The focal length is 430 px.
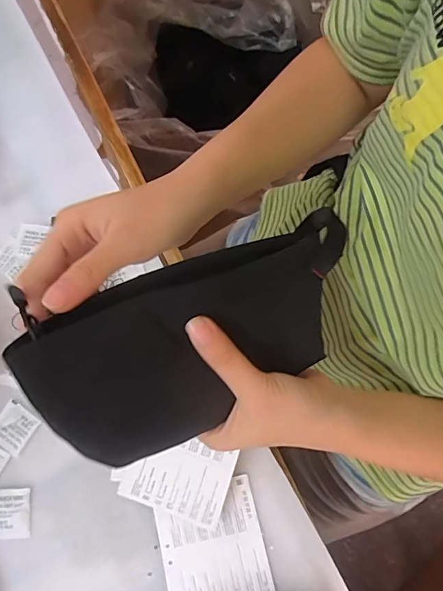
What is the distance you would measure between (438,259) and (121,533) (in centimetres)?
34.4

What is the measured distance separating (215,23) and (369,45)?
2.749 ft

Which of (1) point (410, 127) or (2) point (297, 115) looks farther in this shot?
(2) point (297, 115)

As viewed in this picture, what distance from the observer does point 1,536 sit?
37.8 cm

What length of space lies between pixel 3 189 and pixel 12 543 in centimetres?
35.5

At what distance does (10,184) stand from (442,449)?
47.3 cm

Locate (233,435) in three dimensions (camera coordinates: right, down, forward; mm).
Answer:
(6, 86, 269)

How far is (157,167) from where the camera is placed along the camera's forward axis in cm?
67.0

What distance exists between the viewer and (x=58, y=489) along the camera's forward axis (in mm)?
391

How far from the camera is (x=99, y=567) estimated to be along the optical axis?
376mm

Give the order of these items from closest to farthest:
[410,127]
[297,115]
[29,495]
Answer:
[410,127] → [297,115] → [29,495]

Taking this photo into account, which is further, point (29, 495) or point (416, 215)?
point (29, 495)

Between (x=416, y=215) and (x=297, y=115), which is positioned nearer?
(x=416, y=215)

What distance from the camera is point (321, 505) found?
48.0cm

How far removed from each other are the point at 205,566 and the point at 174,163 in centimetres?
54.0

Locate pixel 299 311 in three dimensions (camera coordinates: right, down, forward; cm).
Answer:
(4.8, 1.0, 28.0)

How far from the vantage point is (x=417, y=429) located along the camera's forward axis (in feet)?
0.965

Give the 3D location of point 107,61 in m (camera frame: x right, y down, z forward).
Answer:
(-0.187, -0.377, 0.687)

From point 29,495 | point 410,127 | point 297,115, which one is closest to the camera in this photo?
point 410,127

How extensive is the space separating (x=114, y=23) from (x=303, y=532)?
37.85 inches

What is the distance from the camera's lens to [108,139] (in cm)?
48.2

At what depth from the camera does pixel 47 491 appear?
0.390 meters

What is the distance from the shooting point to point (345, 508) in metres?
0.478
